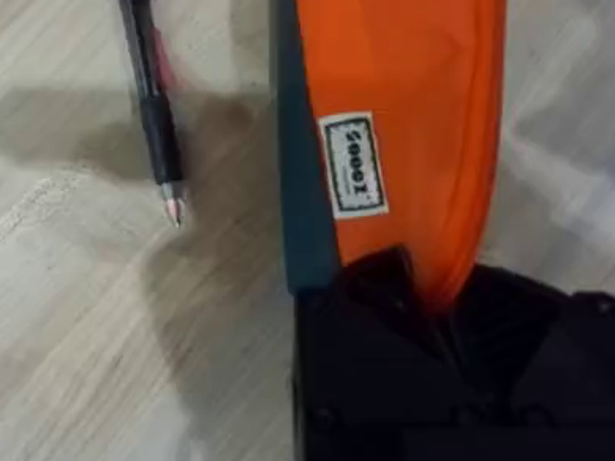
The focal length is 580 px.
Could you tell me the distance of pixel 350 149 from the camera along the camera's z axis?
19.2 cm

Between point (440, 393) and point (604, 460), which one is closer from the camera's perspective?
point (604, 460)

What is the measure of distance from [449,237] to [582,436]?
6.9 cm

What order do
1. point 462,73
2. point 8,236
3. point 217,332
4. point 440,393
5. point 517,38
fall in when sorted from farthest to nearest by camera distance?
point 517,38
point 217,332
point 8,236
point 462,73
point 440,393

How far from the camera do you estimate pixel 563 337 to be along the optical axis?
0.151m

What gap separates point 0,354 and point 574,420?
0.195 meters

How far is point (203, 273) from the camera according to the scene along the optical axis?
236 millimetres

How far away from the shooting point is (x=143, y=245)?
0.750 ft

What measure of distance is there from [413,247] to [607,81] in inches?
7.17

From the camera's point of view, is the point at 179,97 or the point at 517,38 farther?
the point at 517,38

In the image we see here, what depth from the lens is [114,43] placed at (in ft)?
0.728

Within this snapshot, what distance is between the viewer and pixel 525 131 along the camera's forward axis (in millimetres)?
279

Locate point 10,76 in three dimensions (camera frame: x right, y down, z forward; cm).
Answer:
(-11.2, -5.8, 21.2)

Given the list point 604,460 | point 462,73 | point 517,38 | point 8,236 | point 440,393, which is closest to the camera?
point 604,460

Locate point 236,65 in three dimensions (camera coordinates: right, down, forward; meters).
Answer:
(-0.029, -0.068, 0.237)

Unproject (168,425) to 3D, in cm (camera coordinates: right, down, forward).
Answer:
(-5.7, 8.0, 23.4)

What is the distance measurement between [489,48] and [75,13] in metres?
0.154

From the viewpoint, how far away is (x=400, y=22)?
0.175 metres

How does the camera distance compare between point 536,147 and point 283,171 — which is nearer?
point 283,171

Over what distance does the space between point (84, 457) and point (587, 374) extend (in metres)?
0.185

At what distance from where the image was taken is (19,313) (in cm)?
21.6

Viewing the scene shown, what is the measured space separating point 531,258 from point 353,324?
0.536 ft

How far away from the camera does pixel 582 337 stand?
5.94 inches
